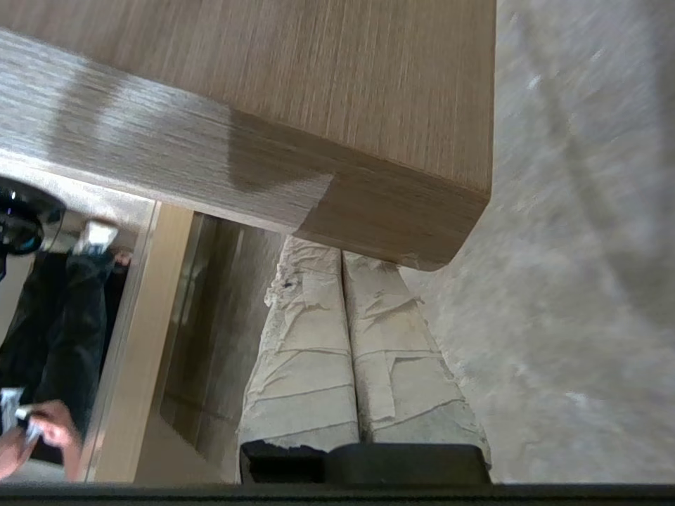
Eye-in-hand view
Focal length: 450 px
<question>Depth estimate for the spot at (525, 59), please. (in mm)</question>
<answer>Depth: 226 millimetres.</answer>
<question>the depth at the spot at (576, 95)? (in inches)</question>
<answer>I'd say 7.5 inches.</answer>
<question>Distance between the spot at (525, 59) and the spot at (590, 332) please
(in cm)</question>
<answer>Just about 13.8 centimetres.</answer>
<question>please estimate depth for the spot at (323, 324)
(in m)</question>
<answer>I'd estimate 0.084 metres.</answer>
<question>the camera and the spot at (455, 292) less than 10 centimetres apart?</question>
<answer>no</answer>
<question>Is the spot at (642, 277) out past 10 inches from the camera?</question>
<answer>no</answer>
